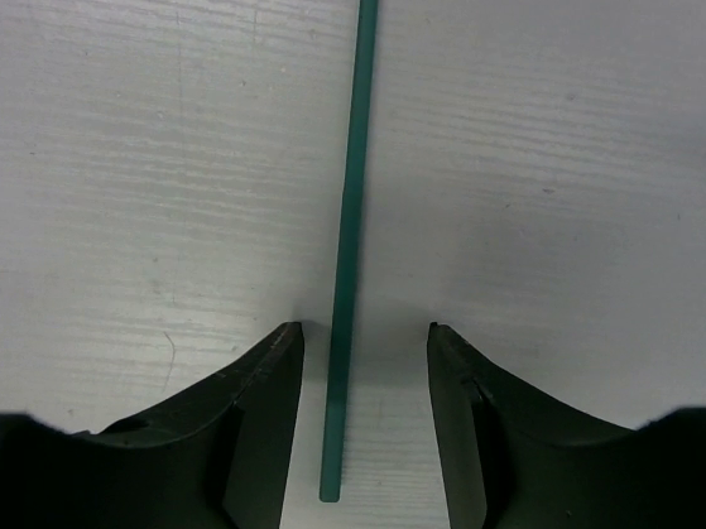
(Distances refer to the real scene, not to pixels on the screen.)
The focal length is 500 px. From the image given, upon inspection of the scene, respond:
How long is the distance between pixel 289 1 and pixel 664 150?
108 mm

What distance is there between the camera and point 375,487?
0.166 metres

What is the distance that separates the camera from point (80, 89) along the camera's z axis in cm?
13.0

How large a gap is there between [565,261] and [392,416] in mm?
71

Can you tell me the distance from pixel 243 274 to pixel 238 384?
5.4cm

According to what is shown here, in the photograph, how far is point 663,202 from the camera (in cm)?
13.9

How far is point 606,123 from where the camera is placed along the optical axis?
0.435 ft

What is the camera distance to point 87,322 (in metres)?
0.148

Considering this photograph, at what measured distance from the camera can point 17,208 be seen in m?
0.138

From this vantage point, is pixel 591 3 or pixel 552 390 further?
pixel 552 390

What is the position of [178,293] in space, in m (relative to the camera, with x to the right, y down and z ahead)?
(-0.051, 0.008, 0.146)

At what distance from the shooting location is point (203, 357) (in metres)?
0.152

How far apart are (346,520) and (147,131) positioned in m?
0.139

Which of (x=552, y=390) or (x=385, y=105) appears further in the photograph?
(x=552, y=390)

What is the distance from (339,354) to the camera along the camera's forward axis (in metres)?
0.151

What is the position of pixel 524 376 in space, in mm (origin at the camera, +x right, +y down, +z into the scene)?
(54, 35, 155)

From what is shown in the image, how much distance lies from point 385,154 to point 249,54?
0.142ft

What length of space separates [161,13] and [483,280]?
0.112 meters

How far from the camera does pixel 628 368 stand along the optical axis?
0.154 meters

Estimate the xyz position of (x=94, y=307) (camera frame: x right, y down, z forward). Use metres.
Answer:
(-0.076, 0.013, 0.147)
